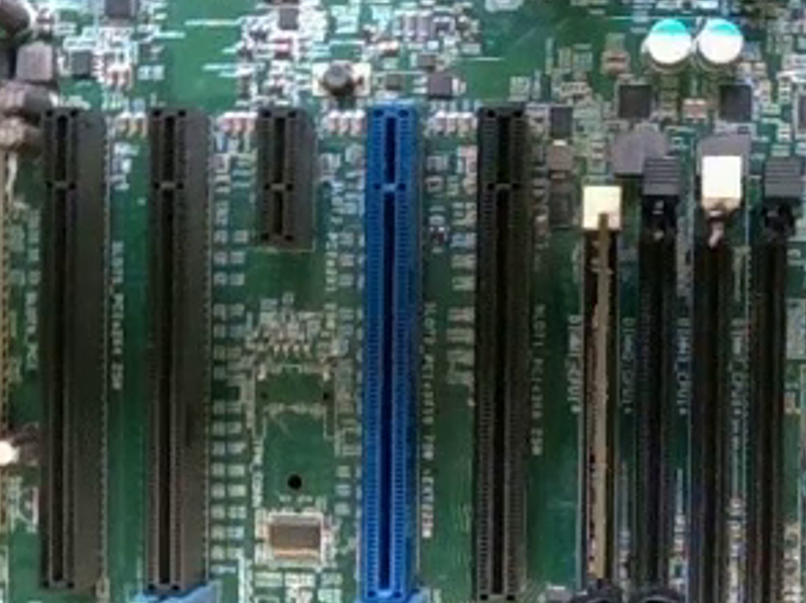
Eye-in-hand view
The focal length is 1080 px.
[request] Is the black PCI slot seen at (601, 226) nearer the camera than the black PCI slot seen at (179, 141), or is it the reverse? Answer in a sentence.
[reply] Comparing the black PCI slot seen at (601, 226) and the black PCI slot seen at (179, 141), the smaller distance from the camera belongs to the black PCI slot seen at (601, 226).
